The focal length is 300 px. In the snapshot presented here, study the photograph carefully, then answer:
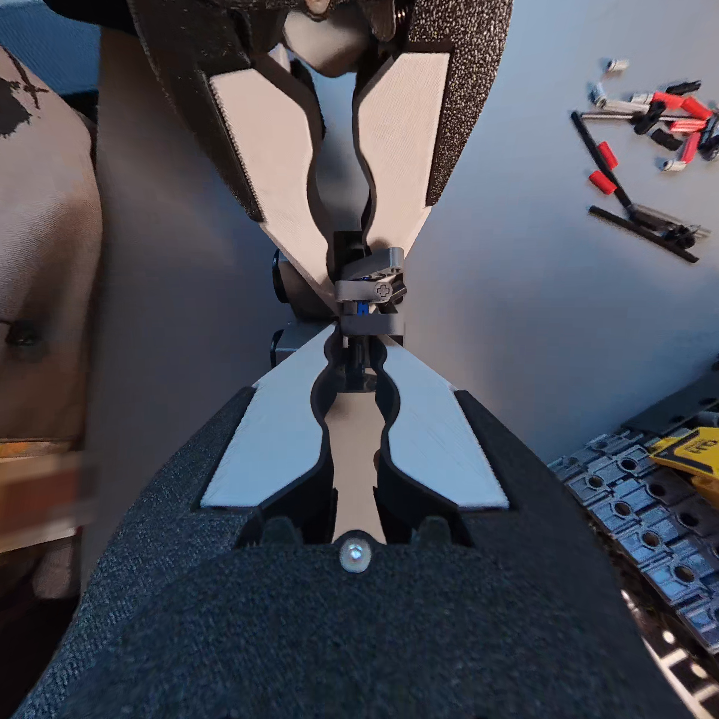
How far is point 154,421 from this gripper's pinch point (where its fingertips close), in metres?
0.15

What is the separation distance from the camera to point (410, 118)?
0.294ft

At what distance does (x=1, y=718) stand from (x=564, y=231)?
17.94 inches

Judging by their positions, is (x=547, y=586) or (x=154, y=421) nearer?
(x=547, y=586)

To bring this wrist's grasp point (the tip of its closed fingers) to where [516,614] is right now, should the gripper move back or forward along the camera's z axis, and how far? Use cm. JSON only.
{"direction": "back", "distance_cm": 10.8}

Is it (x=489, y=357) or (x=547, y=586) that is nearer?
(x=547, y=586)

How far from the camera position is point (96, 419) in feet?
0.64

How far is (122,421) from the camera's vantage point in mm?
194

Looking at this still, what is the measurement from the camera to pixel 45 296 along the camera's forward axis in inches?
6.44

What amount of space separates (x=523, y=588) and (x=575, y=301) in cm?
17.8

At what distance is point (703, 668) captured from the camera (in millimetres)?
147

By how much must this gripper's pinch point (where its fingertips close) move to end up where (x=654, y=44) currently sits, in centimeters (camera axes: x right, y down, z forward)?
(17.4, -17.1, 2.5)

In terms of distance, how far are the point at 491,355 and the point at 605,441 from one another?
0.223ft

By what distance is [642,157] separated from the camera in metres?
0.18

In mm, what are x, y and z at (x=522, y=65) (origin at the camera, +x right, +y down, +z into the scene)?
(99, -178, 183)

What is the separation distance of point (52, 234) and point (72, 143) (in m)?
0.07

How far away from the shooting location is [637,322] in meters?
0.17

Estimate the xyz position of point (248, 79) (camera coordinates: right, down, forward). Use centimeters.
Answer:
(-3.0, -7.6, 8.2)

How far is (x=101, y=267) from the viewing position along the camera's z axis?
199 mm

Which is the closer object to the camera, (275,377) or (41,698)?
(41,698)

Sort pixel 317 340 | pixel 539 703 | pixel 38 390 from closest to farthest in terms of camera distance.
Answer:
pixel 539 703 → pixel 317 340 → pixel 38 390

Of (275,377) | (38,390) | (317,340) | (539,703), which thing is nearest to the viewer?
(539,703)

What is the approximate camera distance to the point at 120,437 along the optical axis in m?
0.19

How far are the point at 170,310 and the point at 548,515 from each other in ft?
0.71

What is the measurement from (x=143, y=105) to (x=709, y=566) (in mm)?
372

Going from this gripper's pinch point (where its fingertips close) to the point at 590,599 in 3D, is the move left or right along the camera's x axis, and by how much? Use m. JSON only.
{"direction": "right", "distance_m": 0.038}

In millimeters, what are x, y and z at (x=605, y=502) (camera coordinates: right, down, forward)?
(106, 61, 129)
